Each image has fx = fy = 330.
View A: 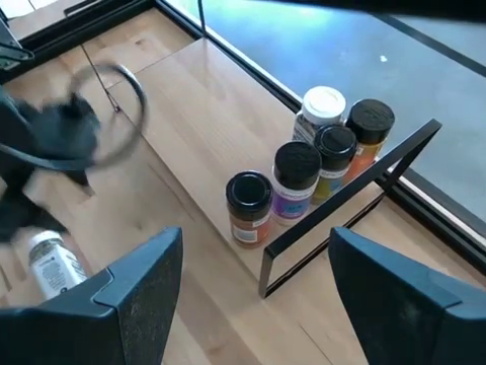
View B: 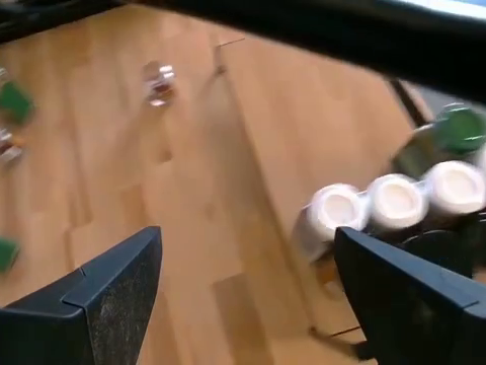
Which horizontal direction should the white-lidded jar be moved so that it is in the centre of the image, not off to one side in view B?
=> Left.
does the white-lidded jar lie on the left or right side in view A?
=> Right.
